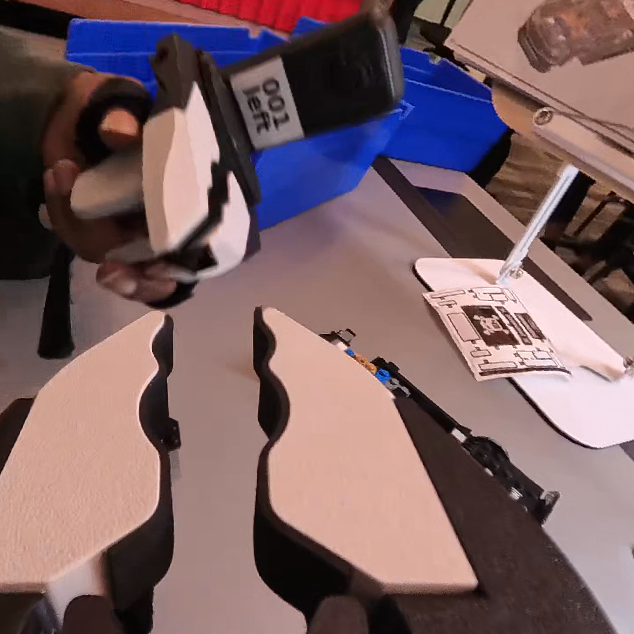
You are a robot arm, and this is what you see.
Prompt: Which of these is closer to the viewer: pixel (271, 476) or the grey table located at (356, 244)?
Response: pixel (271, 476)

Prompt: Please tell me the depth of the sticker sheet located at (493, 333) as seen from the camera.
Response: 45.3 centimetres

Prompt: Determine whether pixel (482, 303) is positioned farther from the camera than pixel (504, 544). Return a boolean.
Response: true

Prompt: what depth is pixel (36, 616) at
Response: 5.2 centimetres

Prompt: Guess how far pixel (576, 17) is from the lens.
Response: 40.8 centimetres

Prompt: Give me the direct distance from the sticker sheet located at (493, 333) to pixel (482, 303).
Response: 3.8 centimetres

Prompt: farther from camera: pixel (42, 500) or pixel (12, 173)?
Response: pixel (12, 173)

